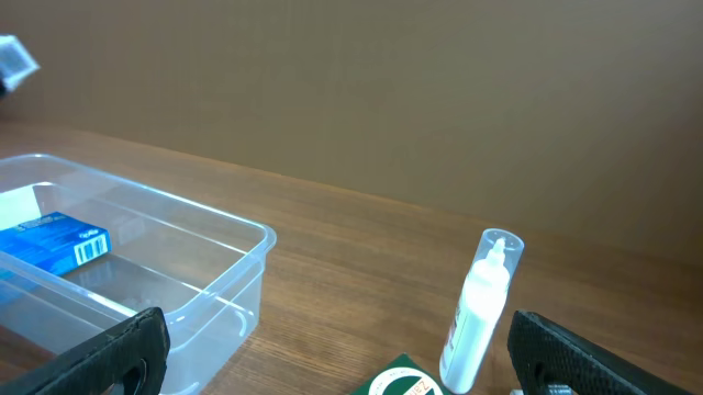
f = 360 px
**Question:** What is the Euclidean distance from the gripper fingertips to the green box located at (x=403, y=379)? (in millimetres) Reply in plain English.
**Answer:** Straight-line range from the fingertips to the green box: 209 millimeters.

**Question:** Side offset from my fingertips to the container located at (x=183, y=263)? (in millimetres) Answer in a sentence.
**Answer:** The horizontal offset in the image from the tool tip to the container located at (x=183, y=263) is 173 millimeters left.

**Question:** After going 300 millimeters forward, am I still short of the container located at (x=183, y=263)?
**Answer:** No

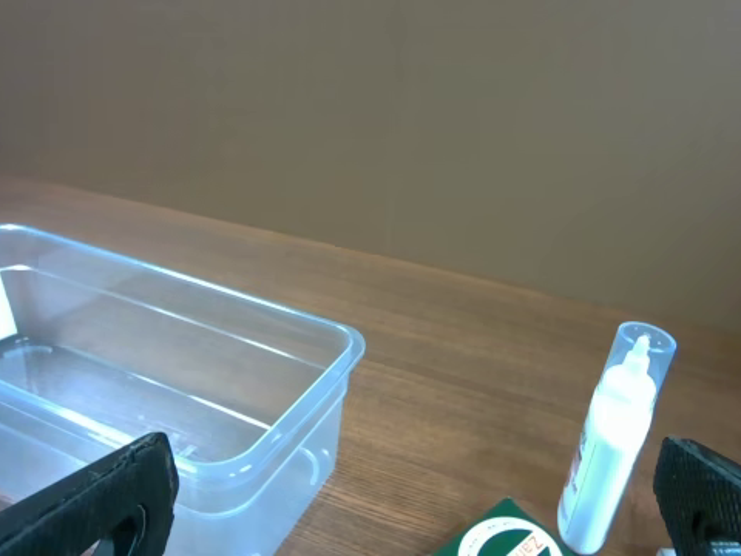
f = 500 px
**Question:** What is the Euclidean distance from the gripper fingertips to the container located at (x=102, y=349)? (in millimetres) Reply in plain English.
**Answer:** Straight-line range from the fingertips to the container located at (x=102, y=349): 401 millimeters.

